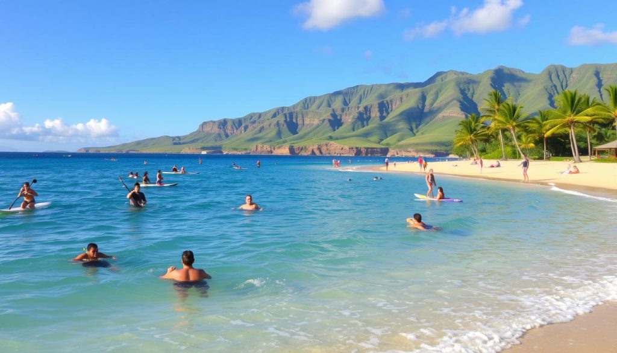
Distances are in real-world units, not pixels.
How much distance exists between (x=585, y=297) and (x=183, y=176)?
55714mm

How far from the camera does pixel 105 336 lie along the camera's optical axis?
6.65 metres

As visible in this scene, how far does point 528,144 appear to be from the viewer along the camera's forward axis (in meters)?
79.4

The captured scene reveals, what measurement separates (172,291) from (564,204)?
74.6 ft

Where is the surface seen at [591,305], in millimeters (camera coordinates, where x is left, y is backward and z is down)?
(-5245, -7734, 2379)

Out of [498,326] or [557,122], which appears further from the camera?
[557,122]

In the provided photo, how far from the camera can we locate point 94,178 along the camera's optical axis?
53.9m

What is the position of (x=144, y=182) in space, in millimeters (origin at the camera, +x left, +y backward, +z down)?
(15097, -38500, 556)

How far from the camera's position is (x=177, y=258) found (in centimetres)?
1201

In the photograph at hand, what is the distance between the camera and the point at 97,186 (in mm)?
41438

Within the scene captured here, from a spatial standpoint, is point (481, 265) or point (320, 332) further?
point (481, 265)

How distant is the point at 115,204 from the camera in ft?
84.1

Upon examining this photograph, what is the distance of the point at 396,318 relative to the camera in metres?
7.28

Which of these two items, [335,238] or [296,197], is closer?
[335,238]

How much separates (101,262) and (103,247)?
8.64 ft

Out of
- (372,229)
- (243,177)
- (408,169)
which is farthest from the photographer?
(408,169)

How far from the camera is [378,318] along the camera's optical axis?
23.9 ft

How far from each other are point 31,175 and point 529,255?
6881 cm

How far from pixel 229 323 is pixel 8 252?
931 cm

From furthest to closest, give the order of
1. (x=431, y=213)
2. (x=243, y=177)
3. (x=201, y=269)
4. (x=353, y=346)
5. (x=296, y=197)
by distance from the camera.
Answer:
(x=243, y=177)
(x=296, y=197)
(x=431, y=213)
(x=201, y=269)
(x=353, y=346)

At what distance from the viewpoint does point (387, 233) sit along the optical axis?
15.7 meters

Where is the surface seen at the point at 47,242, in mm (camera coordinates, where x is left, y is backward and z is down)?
(8805, -14062, 2214)

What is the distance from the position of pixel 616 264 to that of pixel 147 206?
864 inches
